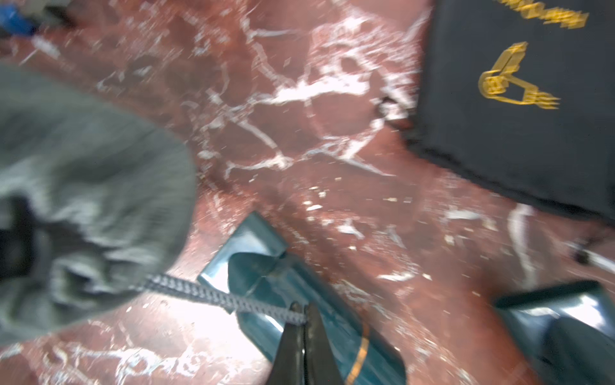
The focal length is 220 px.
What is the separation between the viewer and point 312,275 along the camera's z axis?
0.164 m

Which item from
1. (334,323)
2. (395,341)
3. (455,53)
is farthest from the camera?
(455,53)

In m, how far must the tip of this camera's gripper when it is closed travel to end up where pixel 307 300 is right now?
0.058

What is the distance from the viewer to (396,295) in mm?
205

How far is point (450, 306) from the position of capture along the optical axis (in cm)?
20.5

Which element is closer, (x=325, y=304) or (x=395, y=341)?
(x=325, y=304)

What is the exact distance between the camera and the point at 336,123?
22.1 centimetres

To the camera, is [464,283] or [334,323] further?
[464,283]

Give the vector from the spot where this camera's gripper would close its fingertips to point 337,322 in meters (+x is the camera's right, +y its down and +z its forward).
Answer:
(0.023, 0.034, 0.051)

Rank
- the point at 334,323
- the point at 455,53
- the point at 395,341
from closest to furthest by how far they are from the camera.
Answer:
the point at 334,323, the point at 395,341, the point at 455,53

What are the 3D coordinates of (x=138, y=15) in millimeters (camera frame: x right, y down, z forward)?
(-174, -172, 229)

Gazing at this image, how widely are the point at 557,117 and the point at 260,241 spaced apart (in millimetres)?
308

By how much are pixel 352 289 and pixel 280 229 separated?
0.281ft

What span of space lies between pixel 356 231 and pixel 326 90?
0.451 feet

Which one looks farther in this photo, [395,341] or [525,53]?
[525,53]

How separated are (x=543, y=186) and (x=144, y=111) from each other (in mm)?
392

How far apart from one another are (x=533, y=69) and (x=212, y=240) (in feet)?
1.194

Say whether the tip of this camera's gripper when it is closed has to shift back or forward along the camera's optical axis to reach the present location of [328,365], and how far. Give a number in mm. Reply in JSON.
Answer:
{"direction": "back", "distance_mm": 33}

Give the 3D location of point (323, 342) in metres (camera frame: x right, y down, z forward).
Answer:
(0.007, 0.047, 0.070)

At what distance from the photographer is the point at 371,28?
233 mm

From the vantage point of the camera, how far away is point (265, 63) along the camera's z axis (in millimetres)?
226

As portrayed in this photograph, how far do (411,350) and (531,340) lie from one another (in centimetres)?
9.1

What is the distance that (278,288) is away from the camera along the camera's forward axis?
148mm

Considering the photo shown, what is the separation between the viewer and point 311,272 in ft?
0.547

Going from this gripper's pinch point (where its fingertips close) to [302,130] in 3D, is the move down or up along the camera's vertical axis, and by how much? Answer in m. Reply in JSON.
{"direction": "up", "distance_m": 0.106}

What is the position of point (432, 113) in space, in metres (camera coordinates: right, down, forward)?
(0.119, -0.065, 0.197)

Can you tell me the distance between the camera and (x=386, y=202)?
0.701 feet
